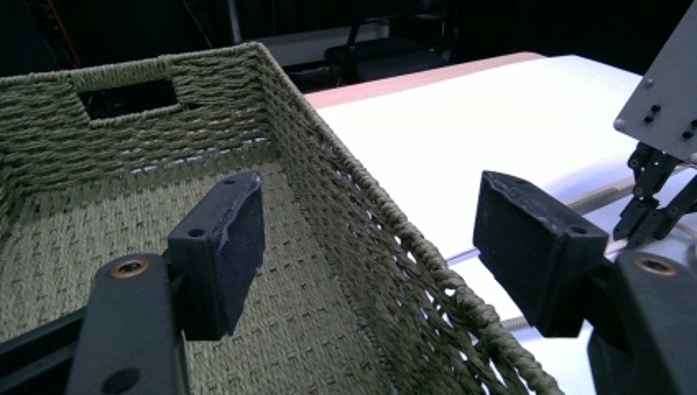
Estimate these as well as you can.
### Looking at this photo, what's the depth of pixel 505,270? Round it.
0.09 m.

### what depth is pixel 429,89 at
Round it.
0.56 m.

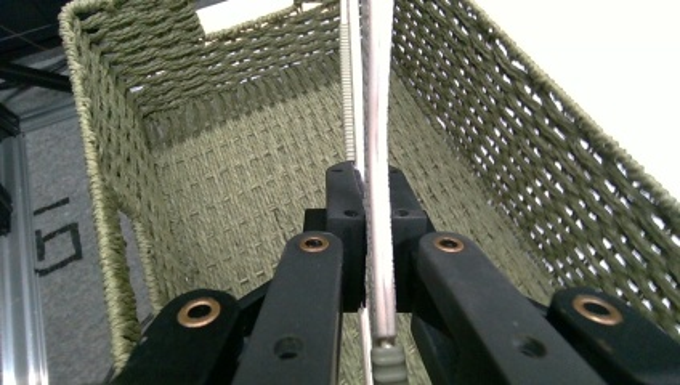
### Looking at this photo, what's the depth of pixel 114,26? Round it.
0.25 m.

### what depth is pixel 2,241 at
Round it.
0.87 m.

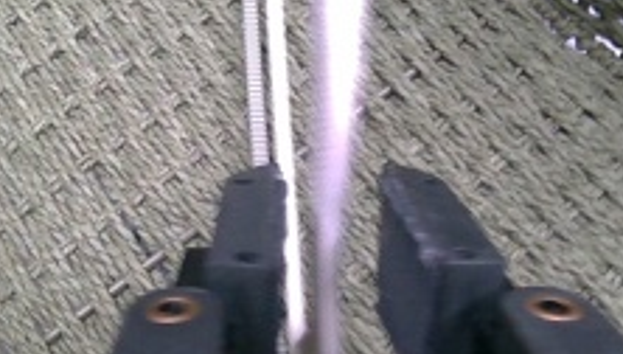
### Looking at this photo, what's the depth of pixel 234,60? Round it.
0.23 m.

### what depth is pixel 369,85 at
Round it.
0.23 m.

